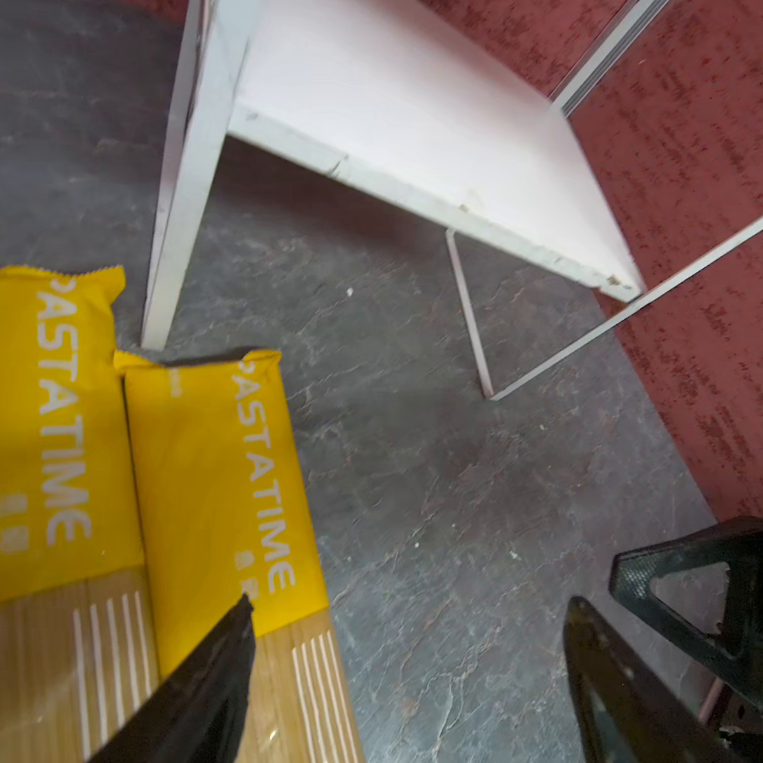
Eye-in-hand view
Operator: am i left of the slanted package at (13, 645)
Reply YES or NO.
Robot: NO.
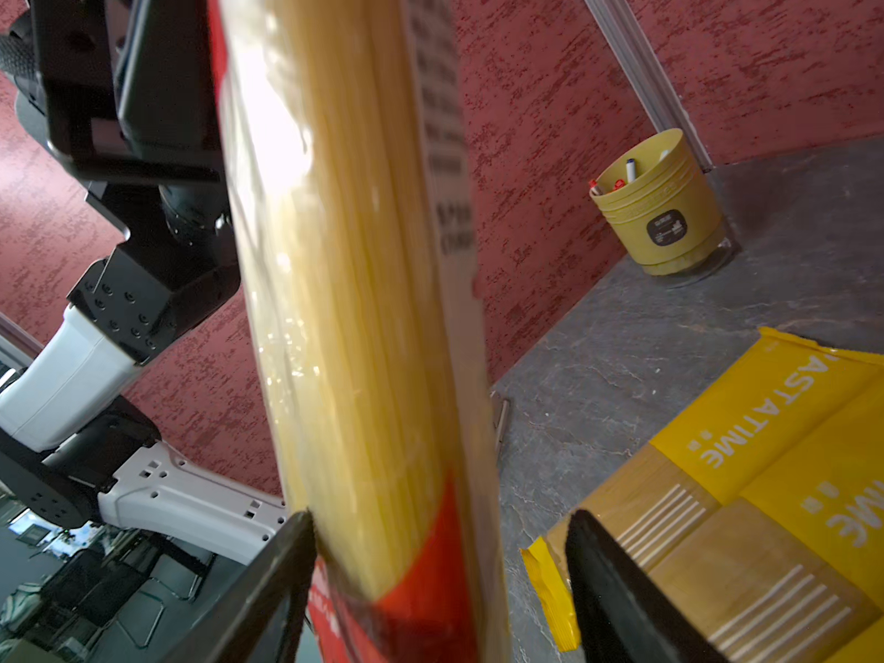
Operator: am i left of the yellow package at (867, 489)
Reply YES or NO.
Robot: YES.
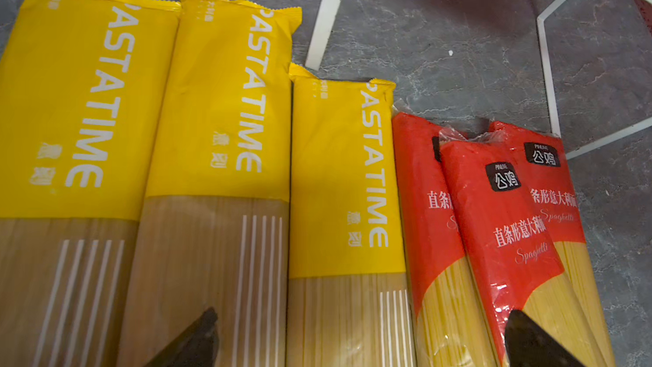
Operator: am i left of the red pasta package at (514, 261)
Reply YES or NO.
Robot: YES.
